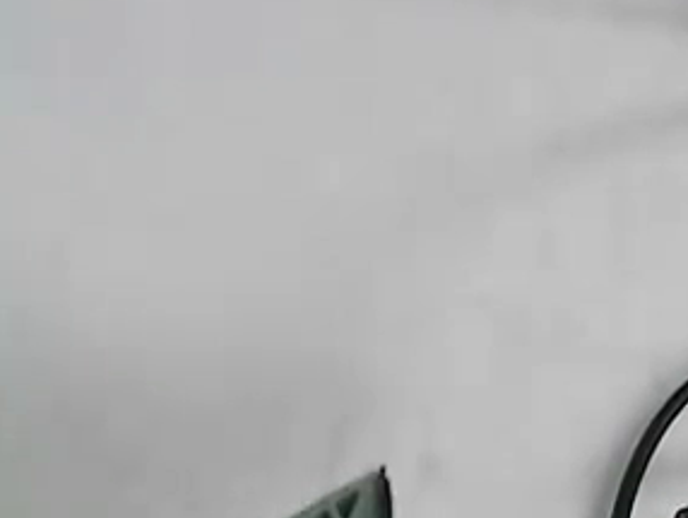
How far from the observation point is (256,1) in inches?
8.43

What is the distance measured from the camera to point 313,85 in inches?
8.24

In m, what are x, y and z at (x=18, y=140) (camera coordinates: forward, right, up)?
(0.208, -0.060, 0.022)

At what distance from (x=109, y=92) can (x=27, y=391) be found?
57 mm

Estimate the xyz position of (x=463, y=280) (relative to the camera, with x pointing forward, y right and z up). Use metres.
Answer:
(0.198, 0.022, -0.004)

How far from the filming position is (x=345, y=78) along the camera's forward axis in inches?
8.25

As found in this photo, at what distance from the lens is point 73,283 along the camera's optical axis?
7.89 inches

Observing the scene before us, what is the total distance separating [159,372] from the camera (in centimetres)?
19.5

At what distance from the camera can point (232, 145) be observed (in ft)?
0.677

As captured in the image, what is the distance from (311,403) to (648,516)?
6.2cm

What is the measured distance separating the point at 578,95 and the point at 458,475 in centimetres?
7.6

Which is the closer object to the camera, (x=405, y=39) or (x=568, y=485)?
(x=568, y=485)

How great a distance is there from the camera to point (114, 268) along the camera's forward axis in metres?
0.201

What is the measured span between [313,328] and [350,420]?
0.018m

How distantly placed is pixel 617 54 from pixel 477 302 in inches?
2.24

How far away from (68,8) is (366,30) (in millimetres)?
57

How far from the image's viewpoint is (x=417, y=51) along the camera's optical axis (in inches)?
8.30

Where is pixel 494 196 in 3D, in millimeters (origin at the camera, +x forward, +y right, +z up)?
(202, 28, 12)

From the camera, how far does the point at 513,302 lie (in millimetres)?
196
